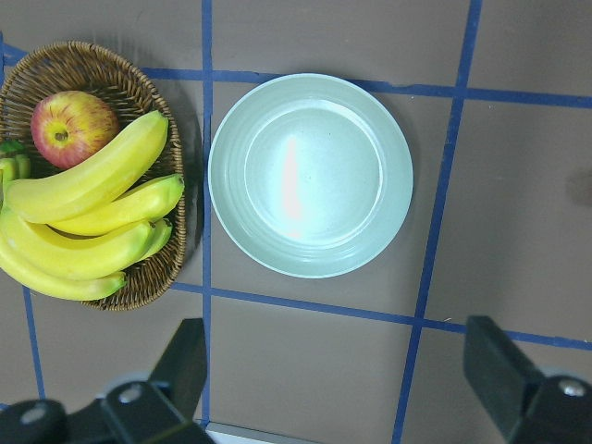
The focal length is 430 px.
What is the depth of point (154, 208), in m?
0.402
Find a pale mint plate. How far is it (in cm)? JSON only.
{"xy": [311, 171], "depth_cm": 42.5}
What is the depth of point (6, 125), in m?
0.437
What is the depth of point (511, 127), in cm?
38.9
